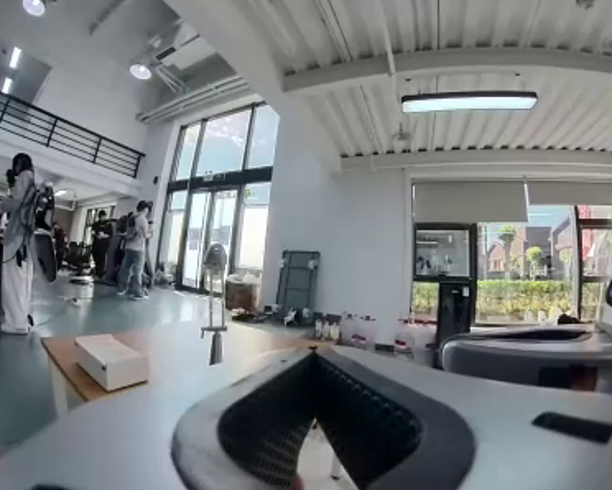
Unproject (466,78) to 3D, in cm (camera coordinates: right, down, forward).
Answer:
(154.4, -158.8, 182.9)

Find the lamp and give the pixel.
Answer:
[214,309]

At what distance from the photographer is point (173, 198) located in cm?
633.3

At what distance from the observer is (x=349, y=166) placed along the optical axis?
12.919 ft

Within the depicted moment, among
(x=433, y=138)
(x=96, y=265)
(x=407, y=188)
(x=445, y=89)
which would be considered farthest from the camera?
(x=96, y=265)

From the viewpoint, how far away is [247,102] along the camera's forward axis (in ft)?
18.291

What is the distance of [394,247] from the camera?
3588 millimetres

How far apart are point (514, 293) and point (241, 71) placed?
4.513 m

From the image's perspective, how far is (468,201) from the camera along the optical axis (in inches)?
134.11

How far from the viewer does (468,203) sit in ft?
11.168

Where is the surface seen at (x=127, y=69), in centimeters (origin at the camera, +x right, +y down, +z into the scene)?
(-529.4, -504.4, 537.1)

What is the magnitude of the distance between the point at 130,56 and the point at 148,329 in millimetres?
7821

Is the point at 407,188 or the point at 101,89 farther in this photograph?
the point at 101,89

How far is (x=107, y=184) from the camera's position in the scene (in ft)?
19.178

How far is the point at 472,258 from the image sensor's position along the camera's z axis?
3.340m

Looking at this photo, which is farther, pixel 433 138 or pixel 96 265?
pixel 96 265

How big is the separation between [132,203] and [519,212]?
9174 millimetres

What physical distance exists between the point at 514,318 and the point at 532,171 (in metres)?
2.238
